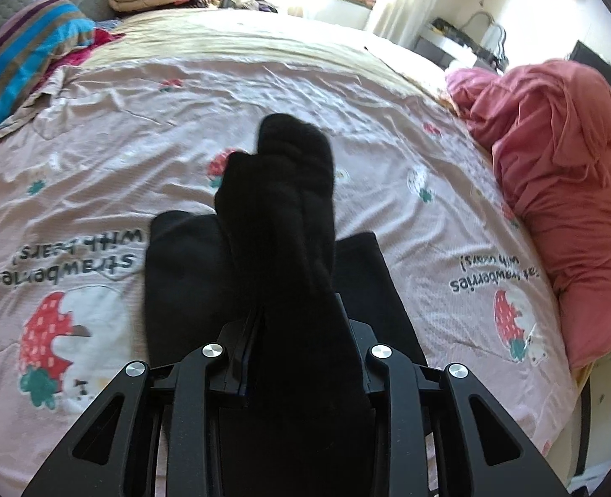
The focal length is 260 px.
Check: the pink strawberry-print bedsheet at column 128, row 149 nearer than 0.21 metres to camera?
(1) Yes (2) No
(2) No
Pixel column 353, row 414 closer than the black sock at column 284, row 207?
(1) No (2) Yes
(2) Yes
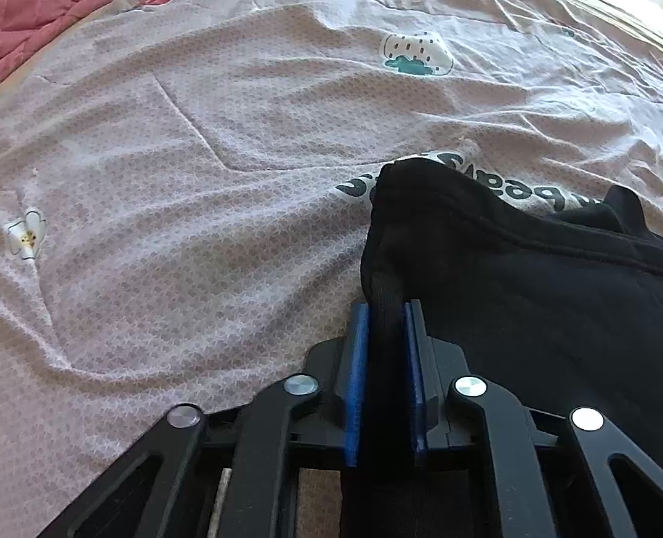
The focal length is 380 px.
Check: pixel column 327, row 168 nearer than 0.3 metres to camera?
(1) No (2) Yes
(2) Yes
Pixel column 566, row 9 closer than pixel column 403, row 518?
(1) No (2) Yes
(1) No
